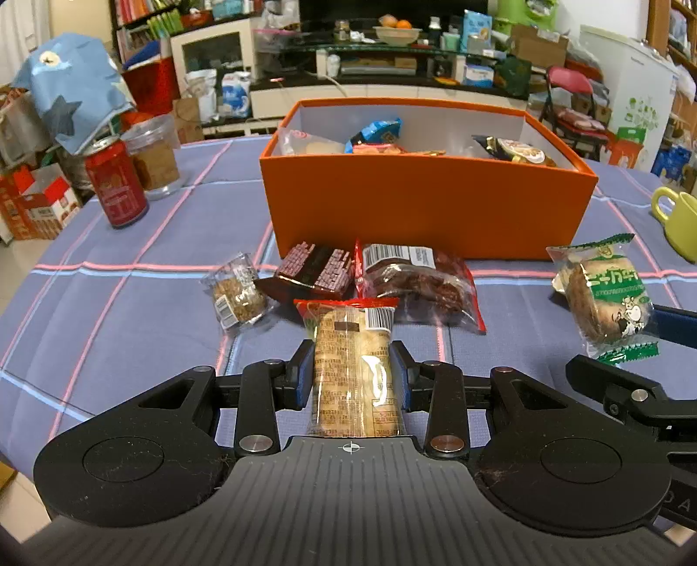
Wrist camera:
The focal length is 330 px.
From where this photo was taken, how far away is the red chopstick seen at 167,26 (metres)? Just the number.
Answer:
red chopstick not visible
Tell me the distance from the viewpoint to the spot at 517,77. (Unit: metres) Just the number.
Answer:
1.211
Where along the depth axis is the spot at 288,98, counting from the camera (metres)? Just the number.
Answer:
1.413
